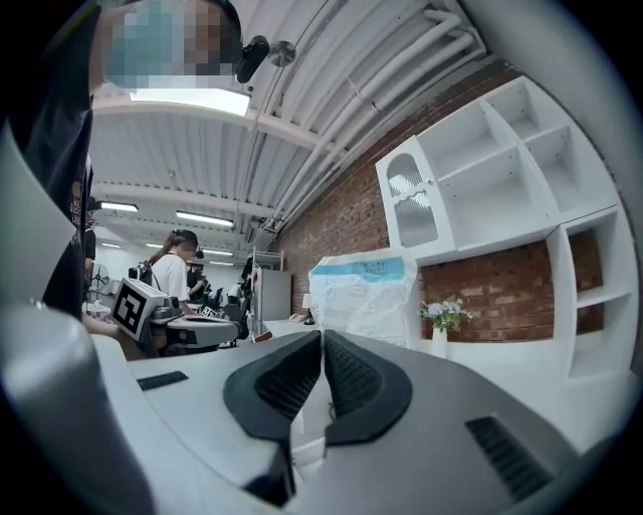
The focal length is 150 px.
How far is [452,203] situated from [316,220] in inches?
68.40

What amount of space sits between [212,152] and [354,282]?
2649 millimetres

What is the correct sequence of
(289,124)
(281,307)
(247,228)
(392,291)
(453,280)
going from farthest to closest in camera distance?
(247,228) > (281,307) > (289,124) > (453,280) > (392,291)

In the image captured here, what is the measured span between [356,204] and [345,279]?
1.497 meters

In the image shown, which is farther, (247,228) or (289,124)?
(247,228)

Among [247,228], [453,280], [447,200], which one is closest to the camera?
[447,200]

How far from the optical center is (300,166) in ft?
6.874

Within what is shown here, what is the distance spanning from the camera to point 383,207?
3.941ft

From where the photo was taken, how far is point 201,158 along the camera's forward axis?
5.476 feet

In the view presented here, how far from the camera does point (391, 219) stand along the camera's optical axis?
75.4 cm

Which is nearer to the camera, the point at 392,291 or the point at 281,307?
the point at 392,291

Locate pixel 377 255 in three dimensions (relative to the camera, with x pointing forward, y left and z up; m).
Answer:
(0.135, -0.049, 0.000)

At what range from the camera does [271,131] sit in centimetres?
131.6

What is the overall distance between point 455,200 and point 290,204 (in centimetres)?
222.1

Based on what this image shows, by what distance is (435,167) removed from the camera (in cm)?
63.6

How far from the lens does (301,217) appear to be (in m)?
2.684

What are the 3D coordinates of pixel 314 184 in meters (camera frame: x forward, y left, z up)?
(2.036, 0.116, 1.012)

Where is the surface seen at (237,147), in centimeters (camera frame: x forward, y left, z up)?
(164.3, 115.7, 147.1)

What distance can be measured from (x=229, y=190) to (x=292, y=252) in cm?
171.7

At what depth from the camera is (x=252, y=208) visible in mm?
2944

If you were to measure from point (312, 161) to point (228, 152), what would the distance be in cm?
128.7

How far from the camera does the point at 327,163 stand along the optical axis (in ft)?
5.141

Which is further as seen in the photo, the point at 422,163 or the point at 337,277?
the point at 422,163
